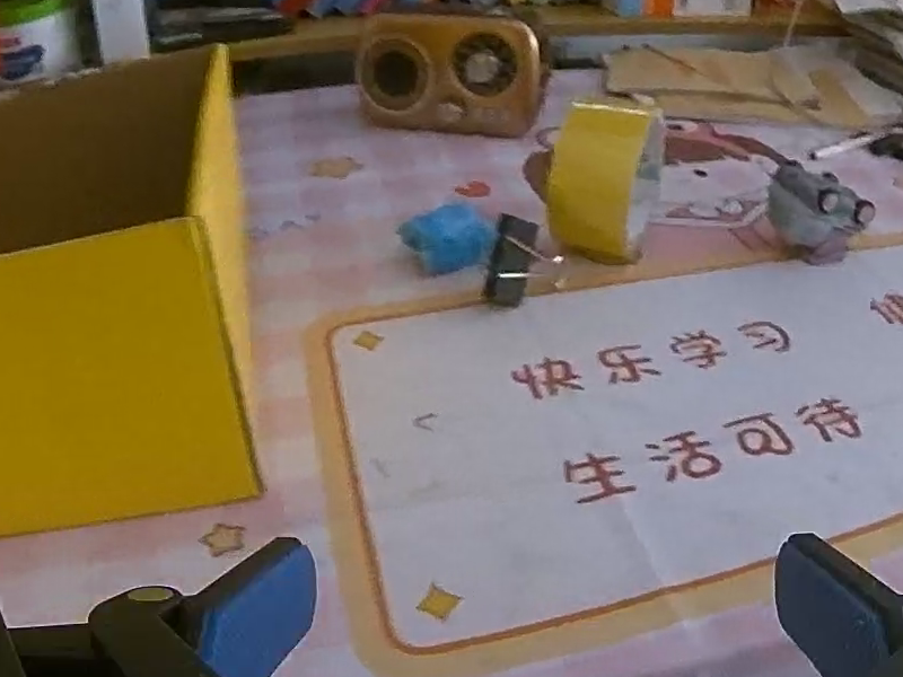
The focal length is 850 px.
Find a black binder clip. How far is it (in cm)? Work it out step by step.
Pixel: (513, 266)
Edges: (515, 309), (538, 226)
Size in pixels = sqrt((538 - 515)^2 + (309 - 226)^2) = 86 px
Actual size: about 4.2 cm
Depth = focal length * actual size / size in pixels = 850 * 4.2 / 86 = 41.5 cm
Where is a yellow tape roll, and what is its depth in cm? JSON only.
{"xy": [603, 182], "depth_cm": 40.6}
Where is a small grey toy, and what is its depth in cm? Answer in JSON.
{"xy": [817, 216], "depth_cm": 43.3}
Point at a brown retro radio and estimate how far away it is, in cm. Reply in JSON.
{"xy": [450, 75], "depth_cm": 56.6}
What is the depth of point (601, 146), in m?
0.41
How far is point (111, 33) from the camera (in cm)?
60.6
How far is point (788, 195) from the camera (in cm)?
43.9
